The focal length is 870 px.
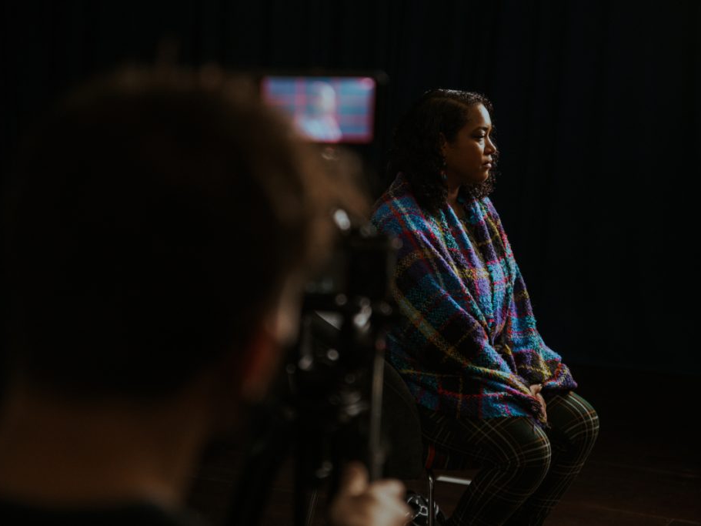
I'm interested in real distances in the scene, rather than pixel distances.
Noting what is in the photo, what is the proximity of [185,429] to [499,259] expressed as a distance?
5.91 ft

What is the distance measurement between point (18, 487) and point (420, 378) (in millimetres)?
1555

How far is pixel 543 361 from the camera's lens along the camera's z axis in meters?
2.16

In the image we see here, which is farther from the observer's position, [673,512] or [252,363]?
[673,512]

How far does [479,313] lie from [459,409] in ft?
0.79

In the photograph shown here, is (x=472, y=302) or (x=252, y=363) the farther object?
(x=472, y=302)

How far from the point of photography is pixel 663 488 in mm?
2839

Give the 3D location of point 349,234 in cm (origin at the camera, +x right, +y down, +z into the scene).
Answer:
(0, -3, 99)

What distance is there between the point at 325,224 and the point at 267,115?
0.32ft

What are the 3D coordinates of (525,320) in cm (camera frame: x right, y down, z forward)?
(45, 15, 224)

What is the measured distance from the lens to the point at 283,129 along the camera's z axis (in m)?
0.53

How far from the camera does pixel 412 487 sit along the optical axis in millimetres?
2741

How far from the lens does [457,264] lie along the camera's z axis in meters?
2.14

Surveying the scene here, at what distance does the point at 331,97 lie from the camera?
5.70ft

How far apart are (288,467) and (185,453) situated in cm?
250

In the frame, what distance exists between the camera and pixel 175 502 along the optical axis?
54cm

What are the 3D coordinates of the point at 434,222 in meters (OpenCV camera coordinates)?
(0.21, -0.10, 2.15)

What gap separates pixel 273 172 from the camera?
516 mm

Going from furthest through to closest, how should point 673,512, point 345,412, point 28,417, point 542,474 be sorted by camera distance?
point 673,512 → point 542,474 → point 345,412 → point 28,417

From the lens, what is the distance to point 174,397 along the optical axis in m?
0.52

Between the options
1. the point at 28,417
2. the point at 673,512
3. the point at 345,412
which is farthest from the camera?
the point at 673,512

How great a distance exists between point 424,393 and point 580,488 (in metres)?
1.12

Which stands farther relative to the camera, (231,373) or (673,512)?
(673,512)
